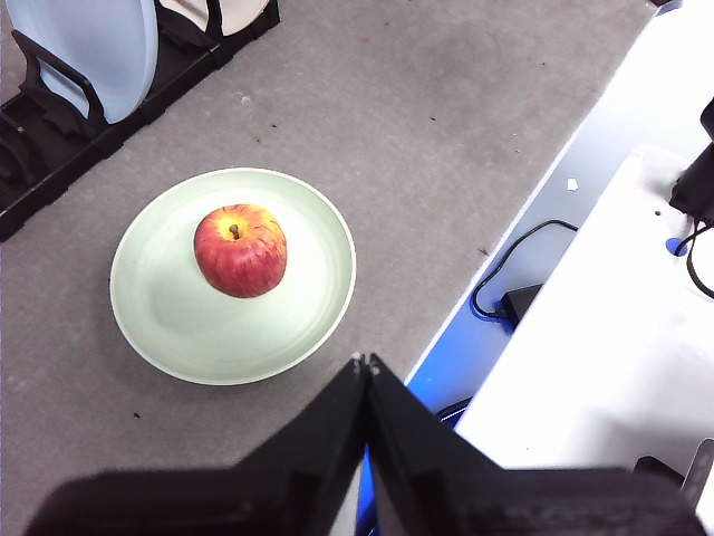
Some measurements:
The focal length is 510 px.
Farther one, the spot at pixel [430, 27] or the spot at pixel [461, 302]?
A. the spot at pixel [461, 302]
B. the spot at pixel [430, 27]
B. the spot at pixel [430, 27]

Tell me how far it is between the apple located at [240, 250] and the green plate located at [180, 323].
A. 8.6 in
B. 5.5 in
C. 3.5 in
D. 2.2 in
C. 3.5 in

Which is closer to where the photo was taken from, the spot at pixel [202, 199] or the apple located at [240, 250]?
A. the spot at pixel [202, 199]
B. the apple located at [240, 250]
B. the apple located at [240, 250]

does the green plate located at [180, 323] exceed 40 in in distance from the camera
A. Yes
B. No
B. No

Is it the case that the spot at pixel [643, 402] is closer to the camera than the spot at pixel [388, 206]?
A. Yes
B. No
A. Yes

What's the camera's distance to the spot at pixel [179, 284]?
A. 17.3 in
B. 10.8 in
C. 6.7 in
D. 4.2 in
A. 17.3 in

